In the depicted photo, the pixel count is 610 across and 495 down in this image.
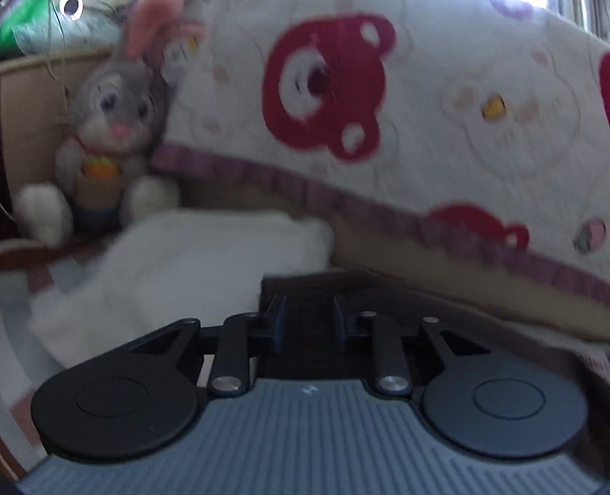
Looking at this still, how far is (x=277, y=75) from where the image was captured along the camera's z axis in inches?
14.42

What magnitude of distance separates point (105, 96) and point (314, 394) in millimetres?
534

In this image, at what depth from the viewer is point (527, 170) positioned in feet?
1.005

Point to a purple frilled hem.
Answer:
(424, 232)

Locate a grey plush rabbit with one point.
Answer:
(106, 145)

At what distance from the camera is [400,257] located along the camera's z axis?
430 millimetres

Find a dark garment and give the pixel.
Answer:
[305, 289]

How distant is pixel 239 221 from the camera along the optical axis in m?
0.426

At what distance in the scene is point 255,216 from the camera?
1.442 ft

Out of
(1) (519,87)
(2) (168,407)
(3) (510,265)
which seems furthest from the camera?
(3) (510,265)

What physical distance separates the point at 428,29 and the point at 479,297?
419 millimetres

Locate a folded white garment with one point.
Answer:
[183,265]

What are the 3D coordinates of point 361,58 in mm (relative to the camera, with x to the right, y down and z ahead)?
(73, -259, 325)

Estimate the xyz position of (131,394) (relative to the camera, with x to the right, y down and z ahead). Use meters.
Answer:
(-0.042, 0.035, 0.052)

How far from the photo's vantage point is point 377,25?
0.299m

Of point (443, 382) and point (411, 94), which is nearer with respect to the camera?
point (443, 382)

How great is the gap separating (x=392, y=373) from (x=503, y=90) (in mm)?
407

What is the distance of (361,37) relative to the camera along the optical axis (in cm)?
31.2

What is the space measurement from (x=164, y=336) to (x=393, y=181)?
0.355 metres

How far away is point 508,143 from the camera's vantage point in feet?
0.998

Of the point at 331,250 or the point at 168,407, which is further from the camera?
the point at 331,250
